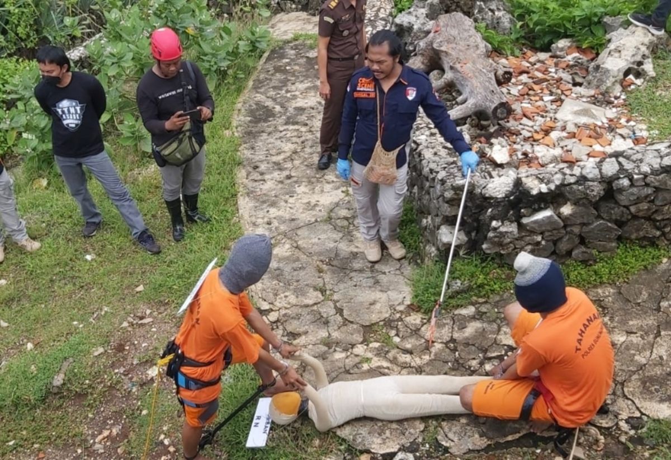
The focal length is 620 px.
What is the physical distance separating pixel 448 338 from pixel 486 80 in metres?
2.34

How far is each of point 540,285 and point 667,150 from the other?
1.85 meters

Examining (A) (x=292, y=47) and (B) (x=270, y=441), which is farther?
(A) (x=292, y=47)

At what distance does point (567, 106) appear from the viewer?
5.07 metres

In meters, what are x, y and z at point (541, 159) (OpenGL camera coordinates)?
(1.51, 0.52, -4.54)

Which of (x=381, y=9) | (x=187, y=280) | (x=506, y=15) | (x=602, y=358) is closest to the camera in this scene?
(x=602, y=358)

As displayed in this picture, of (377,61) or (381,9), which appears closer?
(377,61)

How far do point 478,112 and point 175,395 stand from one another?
3145 millimetres

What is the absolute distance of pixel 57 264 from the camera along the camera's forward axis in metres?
5.02

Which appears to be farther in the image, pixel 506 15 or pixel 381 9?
pixel 381 9

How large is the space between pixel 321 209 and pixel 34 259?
240 cm

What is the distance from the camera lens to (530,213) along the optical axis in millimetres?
4094

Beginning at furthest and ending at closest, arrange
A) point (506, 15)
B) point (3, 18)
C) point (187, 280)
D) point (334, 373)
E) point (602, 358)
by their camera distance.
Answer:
point (3, 18) → point (506, 15) → point (187, 280) → point (334, 373) → point (602, 358)

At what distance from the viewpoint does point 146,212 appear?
5.52 meters

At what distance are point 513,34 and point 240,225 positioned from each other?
3.43 metres

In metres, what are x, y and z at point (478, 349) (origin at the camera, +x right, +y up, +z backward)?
(0.89, -0.74, -3.83)

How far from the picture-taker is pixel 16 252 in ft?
17.1

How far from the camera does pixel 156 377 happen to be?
395 centimetres

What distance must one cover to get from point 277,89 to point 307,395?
4.89m

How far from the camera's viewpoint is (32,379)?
3.95 metres

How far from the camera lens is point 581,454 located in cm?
315

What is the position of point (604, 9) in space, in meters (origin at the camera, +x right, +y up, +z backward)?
(2.56, 2.09, -5.88)

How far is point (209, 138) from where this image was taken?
6387 millimetres
